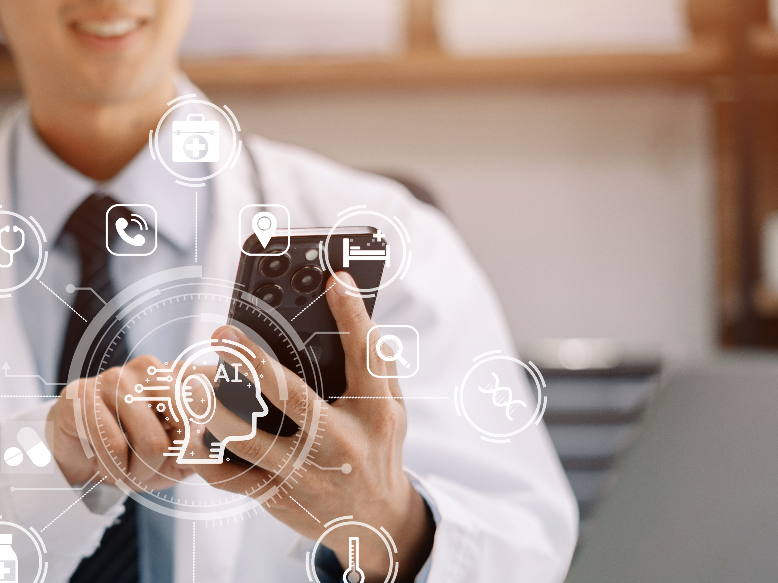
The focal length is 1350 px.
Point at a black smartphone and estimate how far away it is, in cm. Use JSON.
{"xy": [304, 304], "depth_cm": 81.9}
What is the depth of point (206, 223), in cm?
96.7
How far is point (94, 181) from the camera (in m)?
1.04
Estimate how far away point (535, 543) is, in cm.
98.5
